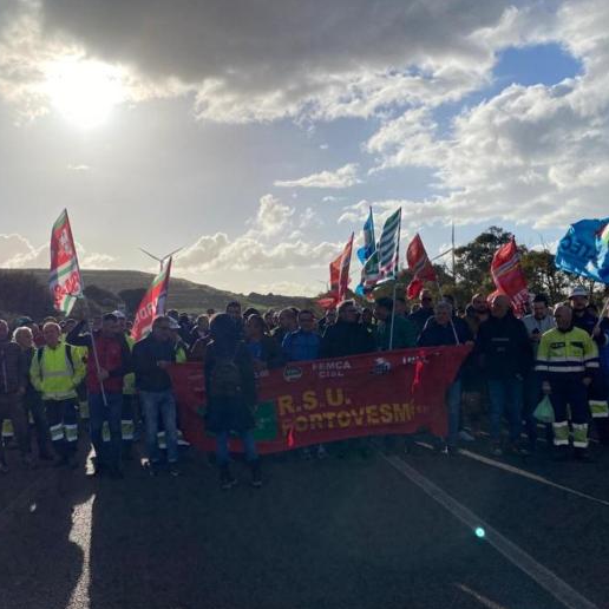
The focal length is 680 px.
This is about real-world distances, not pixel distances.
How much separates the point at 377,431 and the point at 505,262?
4.16m

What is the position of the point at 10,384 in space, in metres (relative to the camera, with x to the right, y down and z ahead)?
(-4.27, 1.16, 9.74)

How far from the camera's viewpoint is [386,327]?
10.1 m

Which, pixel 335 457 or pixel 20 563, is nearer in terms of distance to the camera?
pixel 20 563

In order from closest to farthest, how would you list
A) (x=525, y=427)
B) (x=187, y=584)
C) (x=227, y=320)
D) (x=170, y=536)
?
(x=187, y=584) → (x=170, y=536) → (x=227, y=320) → (x=525, y=427)

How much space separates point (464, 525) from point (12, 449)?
8220 millimetres

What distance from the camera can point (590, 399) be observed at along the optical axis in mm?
9566

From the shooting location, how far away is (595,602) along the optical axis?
432 cm

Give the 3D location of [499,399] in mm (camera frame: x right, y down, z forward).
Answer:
(2647, 1291, 9282)

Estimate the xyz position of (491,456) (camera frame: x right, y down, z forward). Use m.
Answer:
(2.39, 1.94, 8.75)

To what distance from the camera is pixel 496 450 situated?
896 cm

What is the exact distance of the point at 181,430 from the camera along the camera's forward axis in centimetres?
972

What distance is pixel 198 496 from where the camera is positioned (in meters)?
7.50

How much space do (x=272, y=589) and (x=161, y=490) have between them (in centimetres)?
339

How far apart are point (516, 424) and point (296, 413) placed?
9.65ft

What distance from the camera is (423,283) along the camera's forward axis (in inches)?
619

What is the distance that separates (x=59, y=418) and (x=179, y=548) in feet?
15.2

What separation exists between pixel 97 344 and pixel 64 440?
146 cm

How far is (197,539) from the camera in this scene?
233 inches

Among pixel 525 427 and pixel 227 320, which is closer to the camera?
pixel 227 320

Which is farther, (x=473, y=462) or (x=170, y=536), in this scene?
(x=473, y=462)

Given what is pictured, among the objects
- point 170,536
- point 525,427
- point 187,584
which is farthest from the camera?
point 525,427

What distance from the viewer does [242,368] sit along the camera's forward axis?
319 inches
